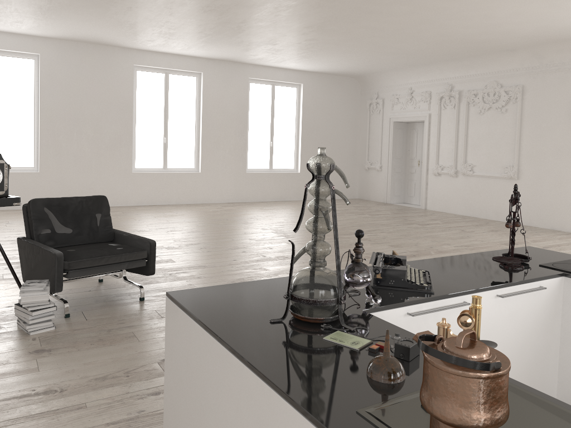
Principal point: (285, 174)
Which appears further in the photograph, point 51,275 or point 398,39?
point 398,39

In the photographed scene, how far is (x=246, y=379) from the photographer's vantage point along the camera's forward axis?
4.90ft

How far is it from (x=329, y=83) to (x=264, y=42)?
465 cm

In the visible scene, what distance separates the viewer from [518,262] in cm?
264

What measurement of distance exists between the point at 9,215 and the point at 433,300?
9962mm

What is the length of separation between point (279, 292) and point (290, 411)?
0.93 metres

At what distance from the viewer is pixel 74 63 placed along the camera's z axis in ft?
37.0

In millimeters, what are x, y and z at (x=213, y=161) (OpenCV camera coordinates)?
(-1920, -355, 13208)

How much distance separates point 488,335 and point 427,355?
165 cm

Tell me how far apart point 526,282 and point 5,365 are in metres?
3.33

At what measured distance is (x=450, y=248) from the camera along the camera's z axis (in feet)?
26.1

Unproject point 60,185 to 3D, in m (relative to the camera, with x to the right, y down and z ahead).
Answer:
(-5.15, 0.25, 11.29)

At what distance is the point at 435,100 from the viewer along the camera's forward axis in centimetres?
1309

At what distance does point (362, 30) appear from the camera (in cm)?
936

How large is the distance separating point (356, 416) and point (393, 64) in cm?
1257

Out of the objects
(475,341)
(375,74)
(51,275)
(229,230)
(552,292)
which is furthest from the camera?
(375,74)

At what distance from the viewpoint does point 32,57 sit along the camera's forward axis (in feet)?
35.9

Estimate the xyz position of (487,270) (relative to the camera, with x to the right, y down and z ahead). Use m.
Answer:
(1.12, 0.54, 2.75)

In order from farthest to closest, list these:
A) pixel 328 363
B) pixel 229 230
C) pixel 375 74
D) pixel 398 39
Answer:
pixel 375 74 → pixel 398 39 → pixel 229 230 → pixel 328 363

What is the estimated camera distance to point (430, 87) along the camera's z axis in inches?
522

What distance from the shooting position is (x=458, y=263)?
2891 mm

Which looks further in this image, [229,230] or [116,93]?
[116,93]
